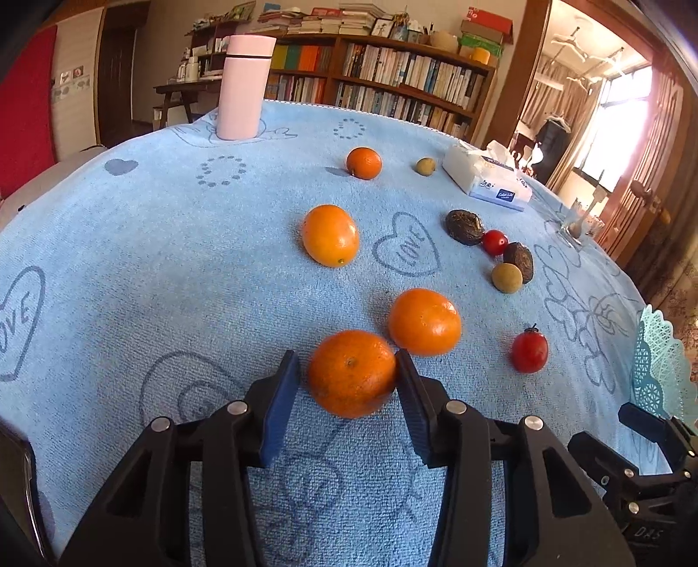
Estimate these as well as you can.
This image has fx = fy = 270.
The distance between the lens and point (367, 271) is 18.1 cm.
Straight-line distance, point (407, 449) to point (301, 70): 180.5 cm.
Straight-line distance, point (249, 131) to point (349, 144): 14.6 cm.
Between point (331, 239) and point (407, 449), the nearer to the camera turns out to be point (407, 449).
